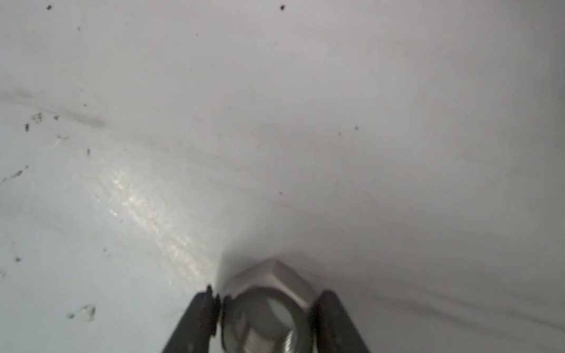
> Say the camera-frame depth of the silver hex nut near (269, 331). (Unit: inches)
About 4.1 in
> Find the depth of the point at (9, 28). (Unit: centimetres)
About 10.3 cm
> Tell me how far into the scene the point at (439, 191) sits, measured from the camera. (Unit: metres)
About 0.097 m
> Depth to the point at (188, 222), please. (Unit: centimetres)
About 10.6 cm
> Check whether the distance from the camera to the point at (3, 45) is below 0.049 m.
No
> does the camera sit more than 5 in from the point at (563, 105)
No
